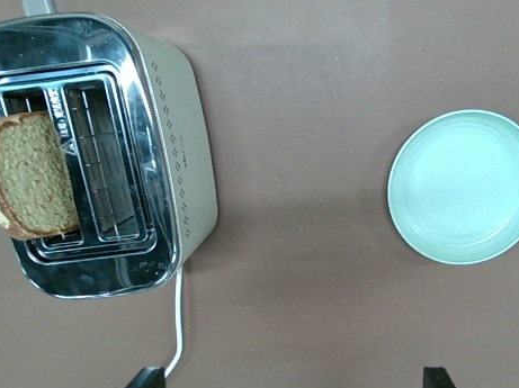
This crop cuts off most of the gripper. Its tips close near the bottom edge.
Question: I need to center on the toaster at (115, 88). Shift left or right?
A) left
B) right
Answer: A) left

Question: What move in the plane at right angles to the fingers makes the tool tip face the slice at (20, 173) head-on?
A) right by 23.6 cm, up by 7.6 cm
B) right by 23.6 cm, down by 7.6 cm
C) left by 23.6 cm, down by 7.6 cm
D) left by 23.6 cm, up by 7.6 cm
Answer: D) left by 23.6 cm, up by 7.6 cm

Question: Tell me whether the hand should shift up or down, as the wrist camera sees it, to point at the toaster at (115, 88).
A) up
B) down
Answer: A) up

